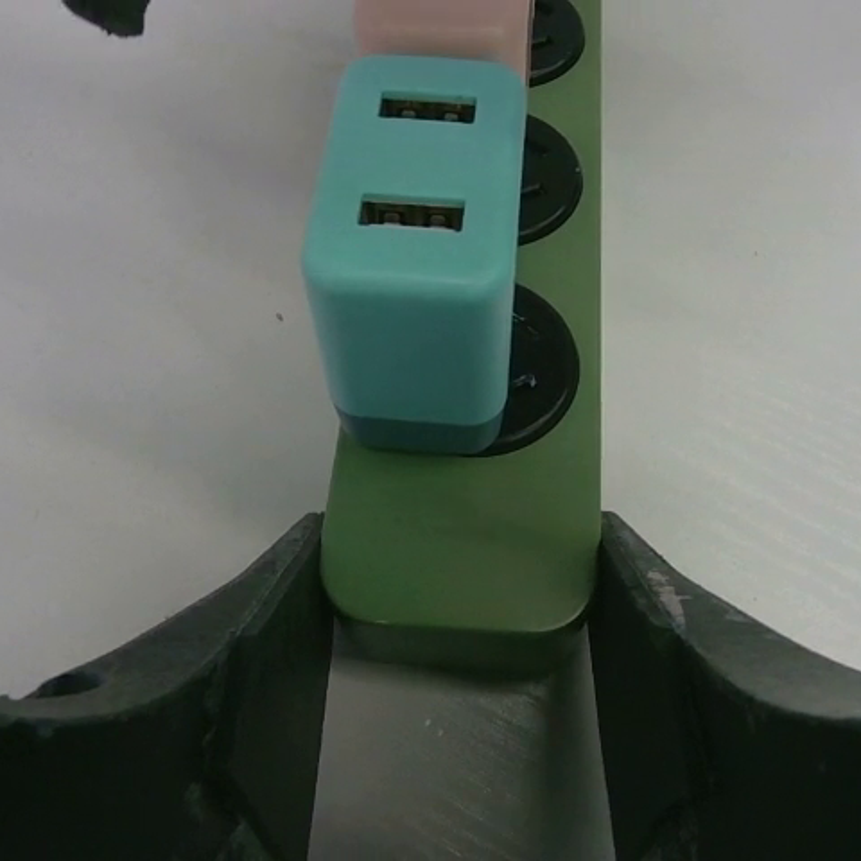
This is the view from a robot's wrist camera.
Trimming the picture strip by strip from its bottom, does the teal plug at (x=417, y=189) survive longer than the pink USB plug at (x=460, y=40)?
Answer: no
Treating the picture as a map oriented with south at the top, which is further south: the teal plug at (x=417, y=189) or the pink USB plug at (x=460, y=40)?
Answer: the pink USB plug
